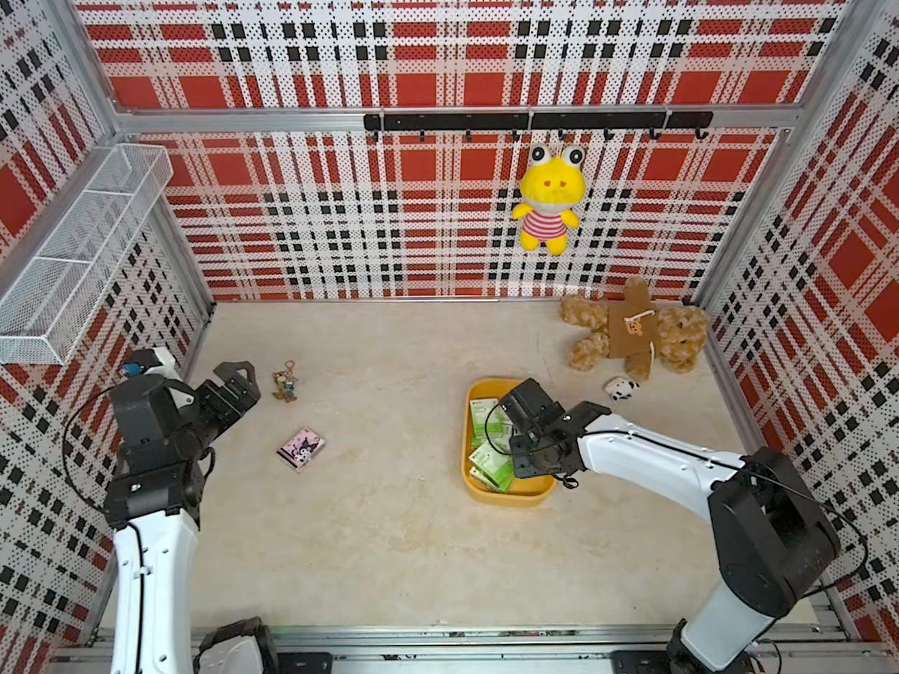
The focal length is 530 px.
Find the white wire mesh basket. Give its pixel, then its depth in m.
(42, 312), 0.705 m
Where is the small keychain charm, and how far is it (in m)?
(286, 388), 1.075 m
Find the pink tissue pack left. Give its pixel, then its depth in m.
(305, 445), 0.972 m
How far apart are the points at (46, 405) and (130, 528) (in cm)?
40.6
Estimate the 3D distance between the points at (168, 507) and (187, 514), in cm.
2.2
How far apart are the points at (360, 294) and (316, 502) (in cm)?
53.9
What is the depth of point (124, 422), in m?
0.538
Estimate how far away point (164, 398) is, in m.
0.569
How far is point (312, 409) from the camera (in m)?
1.057
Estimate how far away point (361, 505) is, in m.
0.928
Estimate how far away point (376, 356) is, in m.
1.153
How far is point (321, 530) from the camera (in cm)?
89.8
